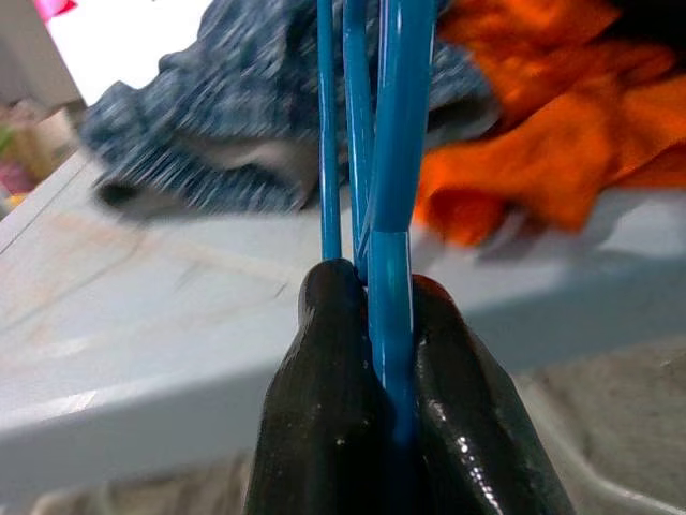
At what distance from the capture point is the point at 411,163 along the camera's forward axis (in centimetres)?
6.4

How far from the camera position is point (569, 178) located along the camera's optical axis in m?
0.16

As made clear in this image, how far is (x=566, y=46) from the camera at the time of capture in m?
0.22

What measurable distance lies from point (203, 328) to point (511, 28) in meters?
0.21

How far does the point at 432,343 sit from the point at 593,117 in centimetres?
16.1

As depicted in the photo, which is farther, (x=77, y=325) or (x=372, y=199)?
(x=77, y=325)

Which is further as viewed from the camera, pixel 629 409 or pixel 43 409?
pixel 629 409

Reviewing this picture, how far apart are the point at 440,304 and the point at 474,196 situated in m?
0.09

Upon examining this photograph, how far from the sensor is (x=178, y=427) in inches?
5.53

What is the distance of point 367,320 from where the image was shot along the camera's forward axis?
0.244 ft

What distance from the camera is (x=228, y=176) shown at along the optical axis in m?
0.23

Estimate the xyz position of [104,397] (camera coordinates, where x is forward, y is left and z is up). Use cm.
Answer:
(13.8, 7.7, -4.5)

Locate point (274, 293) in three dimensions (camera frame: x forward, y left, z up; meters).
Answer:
(0.164, 0.027, -0.014)

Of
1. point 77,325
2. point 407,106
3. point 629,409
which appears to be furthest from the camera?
point 629,409

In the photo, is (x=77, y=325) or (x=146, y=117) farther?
(x=146, y=117)

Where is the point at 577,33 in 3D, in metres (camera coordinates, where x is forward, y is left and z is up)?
(0.210, -0.113, 0.108)

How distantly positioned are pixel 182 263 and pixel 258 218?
0.04 metres

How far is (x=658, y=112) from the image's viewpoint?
0.18 meters

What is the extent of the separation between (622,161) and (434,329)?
0.479 ft

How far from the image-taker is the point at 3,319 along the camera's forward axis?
7.44 inches

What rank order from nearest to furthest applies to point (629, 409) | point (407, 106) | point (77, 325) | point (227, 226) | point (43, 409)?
point (407, 106) < point (43, 409) < point (77, 325) < point (227, 226) < point (629, 409)

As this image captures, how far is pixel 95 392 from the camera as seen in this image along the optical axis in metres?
0.14

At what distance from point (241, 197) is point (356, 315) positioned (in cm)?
16.6
